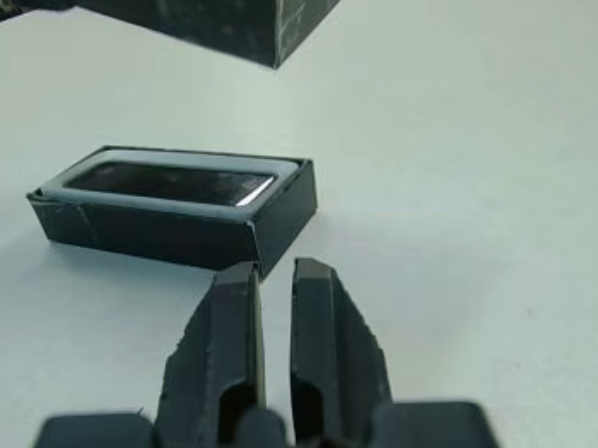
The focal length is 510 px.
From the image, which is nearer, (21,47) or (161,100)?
(161,100)

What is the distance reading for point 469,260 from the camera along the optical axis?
0.553 ft

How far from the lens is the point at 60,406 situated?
13.4 centimetres

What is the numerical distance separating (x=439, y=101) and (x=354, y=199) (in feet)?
0.356

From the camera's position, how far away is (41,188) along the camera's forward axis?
20.5 centimetres

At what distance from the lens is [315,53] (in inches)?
16.13

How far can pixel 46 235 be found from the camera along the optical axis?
0.213m

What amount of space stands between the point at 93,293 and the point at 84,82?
31.7 cm

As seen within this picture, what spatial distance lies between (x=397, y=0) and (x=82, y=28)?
0.394m

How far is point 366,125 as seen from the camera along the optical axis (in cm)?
27.5

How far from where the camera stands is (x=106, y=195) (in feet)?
0.636

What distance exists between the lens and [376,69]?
352 mm

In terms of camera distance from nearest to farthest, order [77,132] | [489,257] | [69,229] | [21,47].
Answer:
[489,257] < [69,229] < [77,132] < [21,47]

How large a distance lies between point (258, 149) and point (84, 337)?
14.3 centimetres

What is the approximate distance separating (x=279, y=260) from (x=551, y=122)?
0.497 feet

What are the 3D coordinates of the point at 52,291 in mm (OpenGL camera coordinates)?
(-92, -25, -183)

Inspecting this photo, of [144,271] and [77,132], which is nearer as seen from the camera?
[144,271]

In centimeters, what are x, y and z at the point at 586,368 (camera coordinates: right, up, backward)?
(7.2, -3.6, -12.5)

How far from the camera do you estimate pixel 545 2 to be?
1.411 ft

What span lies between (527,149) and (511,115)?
0.125 ft

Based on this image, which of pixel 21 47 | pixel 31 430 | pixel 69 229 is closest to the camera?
pixel 31 430

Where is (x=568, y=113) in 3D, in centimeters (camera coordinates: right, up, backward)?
(12.6, 5.1, -25.3)

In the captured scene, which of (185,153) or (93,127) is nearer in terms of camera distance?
(185,153)
